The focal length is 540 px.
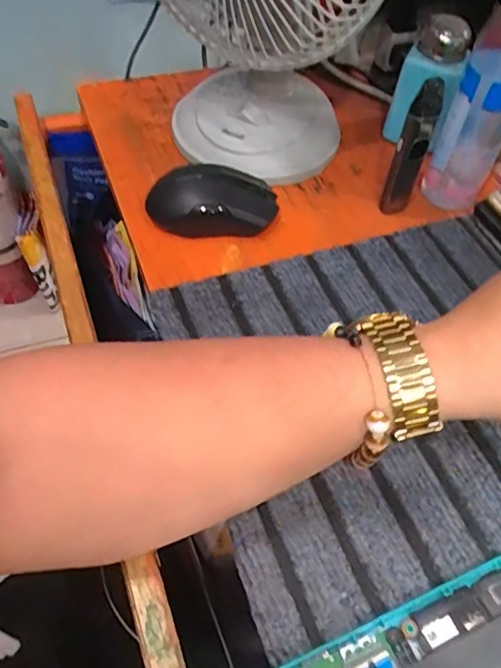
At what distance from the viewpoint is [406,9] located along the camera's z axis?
0.545m

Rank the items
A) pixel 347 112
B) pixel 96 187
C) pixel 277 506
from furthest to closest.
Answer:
1. pixel 96 187
2. pixel 347 112
3. pixel 277 506

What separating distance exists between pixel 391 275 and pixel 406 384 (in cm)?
18.4

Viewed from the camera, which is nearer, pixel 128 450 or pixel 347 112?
pixel 128 450

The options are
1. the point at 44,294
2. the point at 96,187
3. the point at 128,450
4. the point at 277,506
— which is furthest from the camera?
the point at 44,294

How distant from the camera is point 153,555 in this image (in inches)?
11.18

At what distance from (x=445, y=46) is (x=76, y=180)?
1.292 ft

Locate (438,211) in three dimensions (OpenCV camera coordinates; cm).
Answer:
(16.5, -10.8, 47.0)

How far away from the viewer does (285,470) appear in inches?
9.90

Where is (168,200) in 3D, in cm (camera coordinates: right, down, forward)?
(-6.2, -10.1, 40.7)

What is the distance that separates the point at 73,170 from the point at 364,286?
36.5cm

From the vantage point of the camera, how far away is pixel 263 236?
1.415 feet

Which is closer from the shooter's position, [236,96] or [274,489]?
[274,489]

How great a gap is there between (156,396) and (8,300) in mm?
1354

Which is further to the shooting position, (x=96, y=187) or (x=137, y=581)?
(x=96, y=187)

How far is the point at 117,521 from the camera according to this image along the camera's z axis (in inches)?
9.61

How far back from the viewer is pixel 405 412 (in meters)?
0.244

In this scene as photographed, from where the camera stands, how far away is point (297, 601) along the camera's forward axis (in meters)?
0.272

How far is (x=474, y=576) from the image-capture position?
278 mm

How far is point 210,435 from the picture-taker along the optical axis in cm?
23.5

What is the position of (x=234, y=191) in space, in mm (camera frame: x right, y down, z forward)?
(-12, -108, 407)

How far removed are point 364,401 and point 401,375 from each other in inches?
0.84

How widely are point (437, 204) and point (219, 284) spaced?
21.4 centimetres
